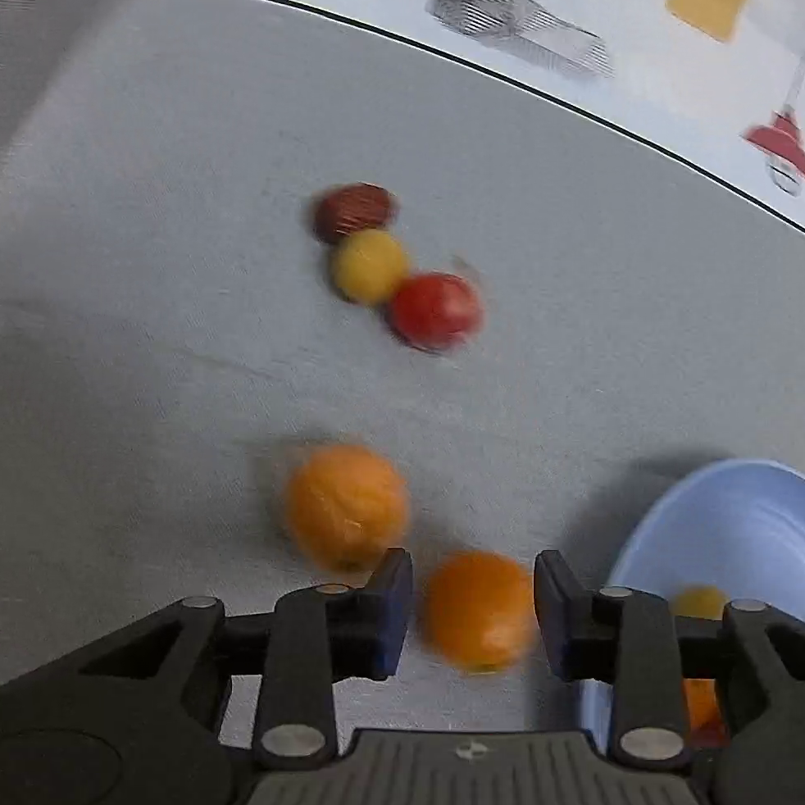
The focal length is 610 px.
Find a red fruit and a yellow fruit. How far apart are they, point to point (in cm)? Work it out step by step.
Red fruit: pixel (435, 311), depth ≈ 21.3 cm
Yellow fruit: pixel (370, 264), depth ≈ 21.2 cm
Offset across the image ≈ 3.0 cm
Depth offset = 21.3 - 21.2 = 0.1 cm
Straight-line distance = sqrt(offset across the image^2 + depth offset^2) = sqrt(3.0^2 + 0.1^2) = 3.0 cm
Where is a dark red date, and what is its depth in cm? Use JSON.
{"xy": [356, 211], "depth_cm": 21.9}
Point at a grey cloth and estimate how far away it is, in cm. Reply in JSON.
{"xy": [659, 328], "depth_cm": 28.6}
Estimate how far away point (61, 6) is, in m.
0.157
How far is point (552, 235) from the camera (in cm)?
27.8
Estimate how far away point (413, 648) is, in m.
0.192
